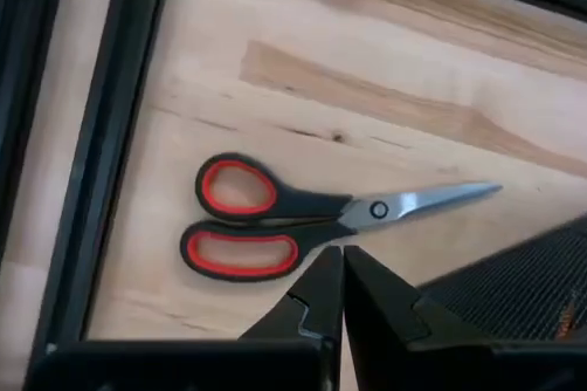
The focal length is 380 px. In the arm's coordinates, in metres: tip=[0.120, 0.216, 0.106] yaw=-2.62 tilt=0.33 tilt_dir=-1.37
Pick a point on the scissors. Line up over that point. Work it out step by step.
Scissors: pixel (333, 215)
Where the gripper would land: (312, 227)
Gap right in the image ≈ 0.013 m
Gap up in the image ≈ 0.006 m
Image right, in the arm's axes = (cos(yaw), sin(yaw)) = (cos(-2.62), sin(-2.62)) = (-0.867, -0.498)
Image up, in the arm's axes = (-sin(yaw), cos(yaw)) = (0.498, -0.867)
Move = gap right × image right + gap up × image up = 0.013 × (-0.867, -0.498) + 0.006 × (0.498, -0.867) = (-0.008, -0.012) m
New position = tip + move = (0.120, 0.216) + (-0.008, -0.012) = (0.112, 0.204) m
Length of the move = √((-0.008)² + (-0.012)²) = 0.014 m
Lined up already (within 0.02 m)? 0.014 < 0.02, so yes
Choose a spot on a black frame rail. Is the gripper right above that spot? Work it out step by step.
Black frame rail: pixel (82, 271)
Where the gripper would land: (312, 227)
Gap right in the image ≈ -0.126 m
Gap up in the image ≈ -0.021 m
Image right, in the arm's axes = (cos(yaw), sin(yaw)) = (cos(-2.62), sin(-2.62)) = (-0.867, -0.498)
Image up, in the arm's axes = (-sin(yaw), cos(yaw)) = (0.498, -0.867)
Move = gap right × image right + gap up × image up = -0.126 × (-0.867, -0.498) + (-0.021) × (0.498, -0.867) = (0.099, 0.081) m
New position = tip + move = (0.120, 0.216) + (0.099, 0.081) = (0.219, 0.297) m
Length of the move = √(0.099² + 0.081²) = 0.128 m
Lined up (within 0.02 m)? 0.128 ≥ 0.02, so no
